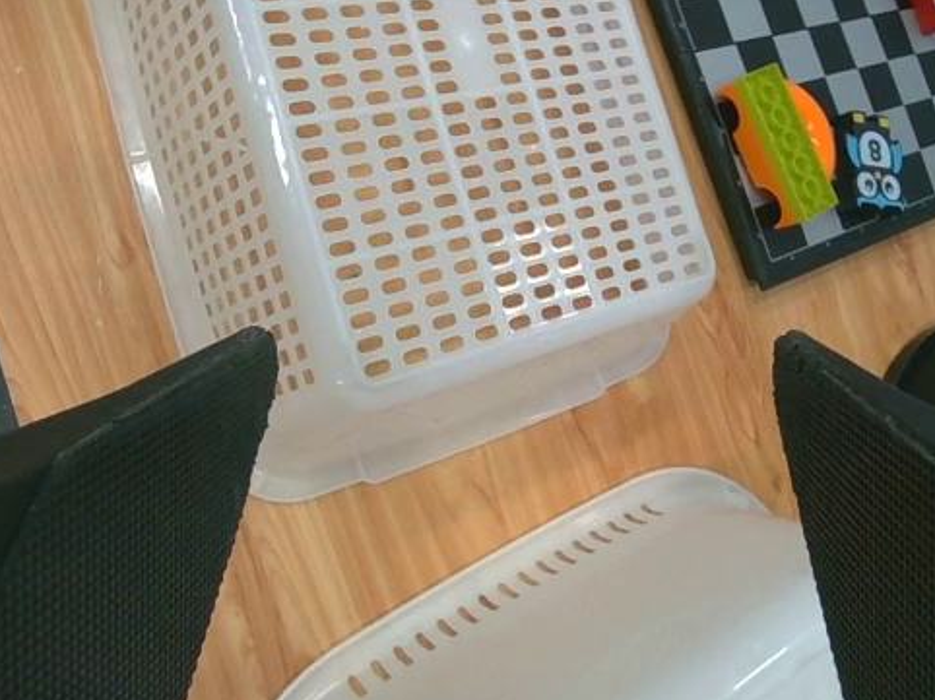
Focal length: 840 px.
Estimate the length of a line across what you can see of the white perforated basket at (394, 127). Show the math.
Real span ≈ 24.7 cm
Edge pixels: (131, 172), (631, 14)
Span in the image = sqrt((631 - 131)^2 + (172 - 14)^2) = 524 px
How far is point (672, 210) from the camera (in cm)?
39.7
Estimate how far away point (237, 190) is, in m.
0.333
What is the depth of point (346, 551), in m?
0.392
